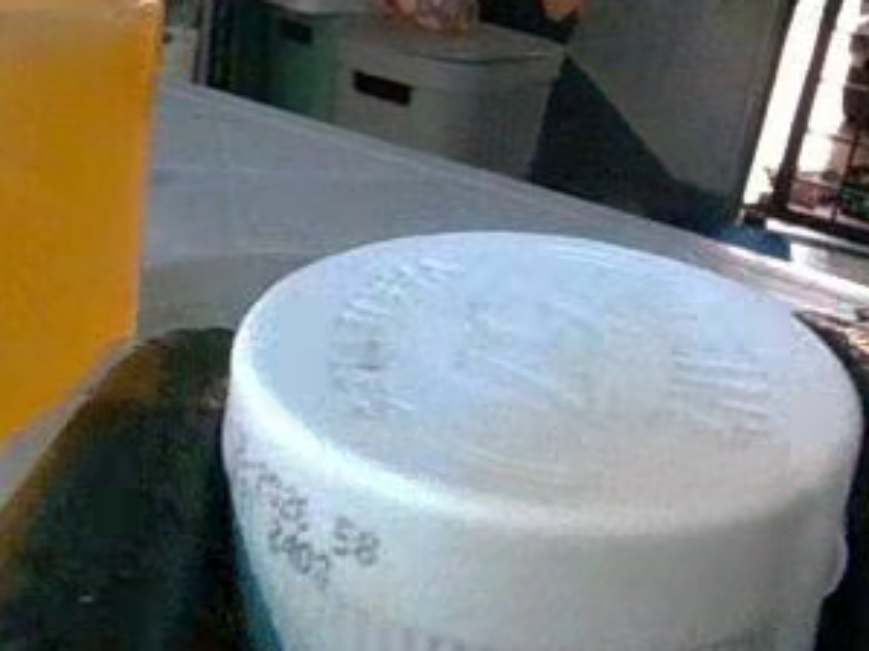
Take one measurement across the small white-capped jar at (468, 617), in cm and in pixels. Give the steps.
True size ≈ 3.1 cm
Edges: (251, 617), (815, 617)
Size in the image = 815 - 251 = 564 px
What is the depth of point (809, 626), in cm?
6.5
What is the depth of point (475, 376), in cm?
6.8
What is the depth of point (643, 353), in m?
0.072
